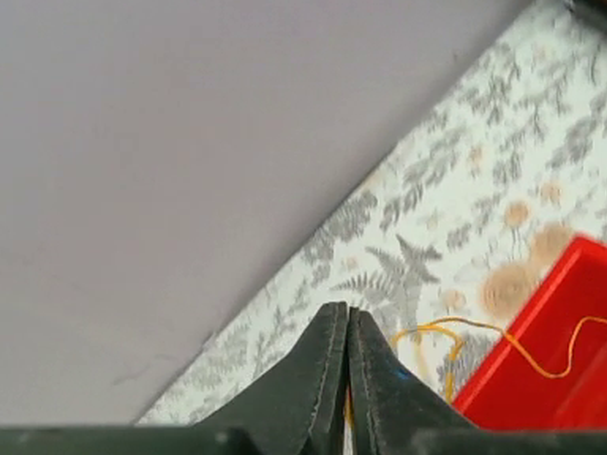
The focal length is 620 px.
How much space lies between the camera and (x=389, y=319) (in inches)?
17.34

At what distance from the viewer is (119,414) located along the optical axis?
551 mm

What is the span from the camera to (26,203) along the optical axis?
43.1cm

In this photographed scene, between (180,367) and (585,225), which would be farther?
(180,367)

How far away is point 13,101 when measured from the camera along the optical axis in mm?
399

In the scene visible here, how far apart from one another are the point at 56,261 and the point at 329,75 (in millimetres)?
243

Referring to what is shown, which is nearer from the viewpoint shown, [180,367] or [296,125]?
[296,125]

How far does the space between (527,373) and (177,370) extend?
0.34m

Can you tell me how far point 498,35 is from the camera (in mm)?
521

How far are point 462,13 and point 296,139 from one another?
0.17 metres

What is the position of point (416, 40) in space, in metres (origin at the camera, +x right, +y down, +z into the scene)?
(0.091, -0.149, 0.492)

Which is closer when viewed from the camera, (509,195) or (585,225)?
(585,225)

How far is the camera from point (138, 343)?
52.4cm

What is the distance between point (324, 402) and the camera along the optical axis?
0.09m

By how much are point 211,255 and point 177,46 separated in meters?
0.17

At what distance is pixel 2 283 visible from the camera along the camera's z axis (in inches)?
17.78

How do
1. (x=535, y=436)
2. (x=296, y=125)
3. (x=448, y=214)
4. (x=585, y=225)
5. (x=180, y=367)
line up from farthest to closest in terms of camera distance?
(x=180, y=367)
(x=296, y=125)
(x=448, y=214)
(x=585, y=225)
(x=535, y=436)

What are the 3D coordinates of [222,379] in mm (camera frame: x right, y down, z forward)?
(-67, 127, 518)

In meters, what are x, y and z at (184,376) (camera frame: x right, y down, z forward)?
(-0.104, 0.131, 0.551)

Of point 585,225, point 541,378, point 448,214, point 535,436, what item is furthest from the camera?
point 448,214

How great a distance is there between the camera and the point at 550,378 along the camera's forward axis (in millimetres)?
311

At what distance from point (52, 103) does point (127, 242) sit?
0.12 metres

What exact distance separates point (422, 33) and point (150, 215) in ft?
0.84
